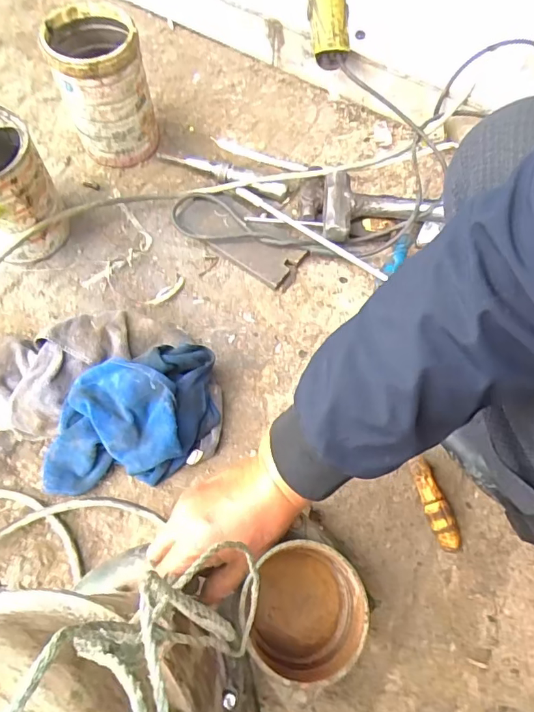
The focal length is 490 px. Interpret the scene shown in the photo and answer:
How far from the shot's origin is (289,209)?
78.3 centimetres

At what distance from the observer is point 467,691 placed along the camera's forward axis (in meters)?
0.523

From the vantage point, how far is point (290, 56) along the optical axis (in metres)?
0.867

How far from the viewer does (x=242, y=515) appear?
15.16 inches

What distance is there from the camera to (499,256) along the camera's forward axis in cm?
26.0

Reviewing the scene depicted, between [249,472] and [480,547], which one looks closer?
[249,472]

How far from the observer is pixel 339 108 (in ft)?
2.862

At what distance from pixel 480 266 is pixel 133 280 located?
0.565 metres

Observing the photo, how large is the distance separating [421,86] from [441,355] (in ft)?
2.134

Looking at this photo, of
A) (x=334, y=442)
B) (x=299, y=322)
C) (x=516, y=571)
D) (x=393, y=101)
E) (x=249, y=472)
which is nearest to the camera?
(x=334, y=442)

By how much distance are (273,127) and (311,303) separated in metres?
0.354

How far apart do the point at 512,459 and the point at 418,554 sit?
0.175 metres

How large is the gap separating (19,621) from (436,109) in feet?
2.773

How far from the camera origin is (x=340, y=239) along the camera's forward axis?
711 mm

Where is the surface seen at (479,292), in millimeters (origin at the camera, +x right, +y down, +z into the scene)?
(116, -35, 262)

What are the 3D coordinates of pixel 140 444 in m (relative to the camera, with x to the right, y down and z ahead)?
(-0.144, 0.100, 0.561)

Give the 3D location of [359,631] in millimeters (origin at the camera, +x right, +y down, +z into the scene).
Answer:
(69, 207, 374)

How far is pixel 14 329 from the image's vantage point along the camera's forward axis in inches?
27.19

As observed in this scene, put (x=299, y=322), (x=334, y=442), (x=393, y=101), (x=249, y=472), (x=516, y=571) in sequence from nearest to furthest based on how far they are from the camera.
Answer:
1. (x=334, y=442)
2. (x=249, y=472)
3. (x=516, y=571)
4. (x=299, y=322)
5. (x=393, y=101)

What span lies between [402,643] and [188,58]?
1021 millimetres

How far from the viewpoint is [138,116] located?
0.742 meters

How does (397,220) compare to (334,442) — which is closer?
(334,442)
